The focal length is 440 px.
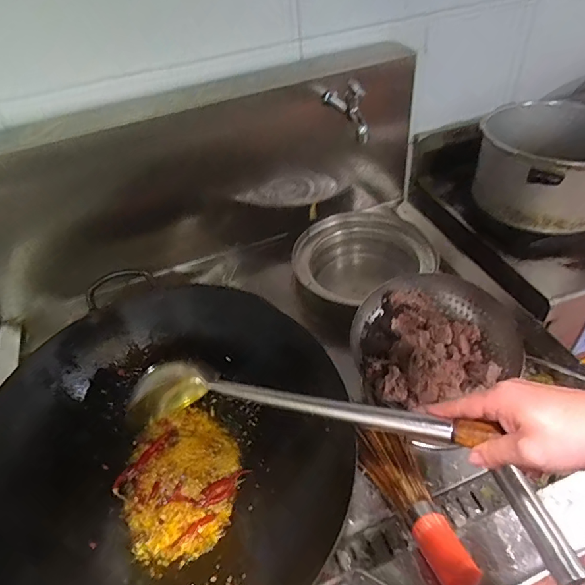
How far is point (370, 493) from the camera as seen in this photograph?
690 mm

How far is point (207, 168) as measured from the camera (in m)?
0.99

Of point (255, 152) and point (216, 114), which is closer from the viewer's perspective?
point (216, 114)

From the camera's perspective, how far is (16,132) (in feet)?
2.92

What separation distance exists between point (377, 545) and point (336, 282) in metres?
0.58

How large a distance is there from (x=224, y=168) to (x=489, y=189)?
608 mm

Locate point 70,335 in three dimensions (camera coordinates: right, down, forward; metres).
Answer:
(-0.311, 0.060, 0.621)

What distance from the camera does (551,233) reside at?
101.2 cm

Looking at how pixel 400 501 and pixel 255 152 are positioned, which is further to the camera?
pixel 255 152

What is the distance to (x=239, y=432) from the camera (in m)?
0.64

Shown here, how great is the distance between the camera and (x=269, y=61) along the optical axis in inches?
38.56

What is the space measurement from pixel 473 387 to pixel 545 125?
0.79 meters

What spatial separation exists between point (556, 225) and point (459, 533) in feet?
2.34

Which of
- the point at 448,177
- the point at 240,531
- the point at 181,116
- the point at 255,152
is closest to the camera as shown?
the point at 240,531

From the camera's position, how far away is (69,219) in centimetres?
90.6

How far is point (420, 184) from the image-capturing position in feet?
4.29

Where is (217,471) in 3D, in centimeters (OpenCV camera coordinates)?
(-10.3, 24.5, 60.8)

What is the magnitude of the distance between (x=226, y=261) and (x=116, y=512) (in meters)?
0.65

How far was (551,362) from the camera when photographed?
2.619 feet

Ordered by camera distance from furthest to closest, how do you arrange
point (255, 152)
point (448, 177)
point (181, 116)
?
1. point (448, 177)
2. point (255, 152)
3. point (181, 116)

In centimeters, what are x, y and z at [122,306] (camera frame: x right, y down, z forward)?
(-24.5, 2.0, 64.0)

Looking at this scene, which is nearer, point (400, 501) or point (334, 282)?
point (400, 501)

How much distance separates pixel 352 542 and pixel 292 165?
0.77 metres
